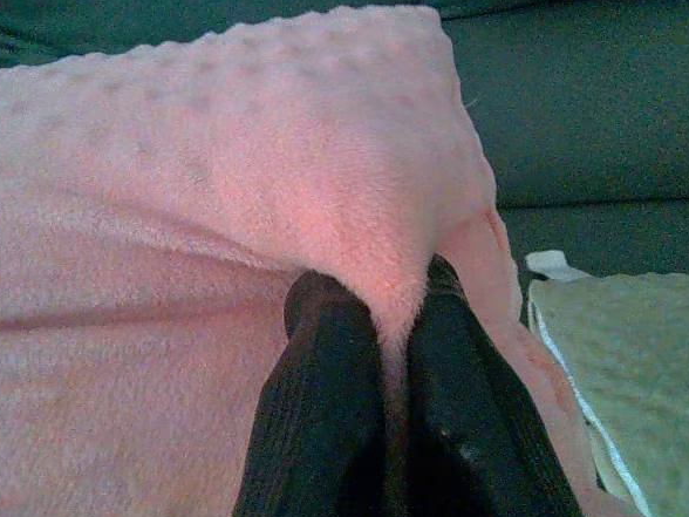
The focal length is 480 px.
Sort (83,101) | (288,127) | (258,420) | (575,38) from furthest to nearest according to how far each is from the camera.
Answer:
(575,38)
(83,101)
(288,127)
(258,420)

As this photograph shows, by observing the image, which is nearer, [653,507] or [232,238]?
[232,238]

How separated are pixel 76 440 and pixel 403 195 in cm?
7.2

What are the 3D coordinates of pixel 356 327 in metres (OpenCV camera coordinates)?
(0.002, 0.010, 0.067)

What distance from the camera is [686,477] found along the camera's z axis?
11.65 inches

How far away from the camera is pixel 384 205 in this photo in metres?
0.075

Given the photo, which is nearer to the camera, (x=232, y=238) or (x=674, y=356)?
(x=232, y=238)

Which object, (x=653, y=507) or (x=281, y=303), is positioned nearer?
(x=281, y=303)

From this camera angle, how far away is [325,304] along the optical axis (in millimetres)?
70

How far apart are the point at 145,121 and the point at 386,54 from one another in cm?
7.2

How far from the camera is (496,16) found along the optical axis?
534mm

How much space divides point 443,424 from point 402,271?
0.89 inches

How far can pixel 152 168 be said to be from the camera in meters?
0.102

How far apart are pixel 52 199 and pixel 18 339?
3.0 centimetres

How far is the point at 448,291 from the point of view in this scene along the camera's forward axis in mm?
72

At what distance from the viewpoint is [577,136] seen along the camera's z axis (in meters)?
0.553

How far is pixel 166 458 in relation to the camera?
0.084 m

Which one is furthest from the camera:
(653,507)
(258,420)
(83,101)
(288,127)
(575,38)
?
(575,38)

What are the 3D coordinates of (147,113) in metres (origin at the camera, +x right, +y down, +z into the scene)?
(-0.047, -0.035, 0.111)

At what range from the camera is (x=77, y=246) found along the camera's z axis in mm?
100

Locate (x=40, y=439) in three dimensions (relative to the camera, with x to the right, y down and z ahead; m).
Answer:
(-0.054, 0.032, 0.084)

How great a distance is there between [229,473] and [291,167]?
5.5 centimetres
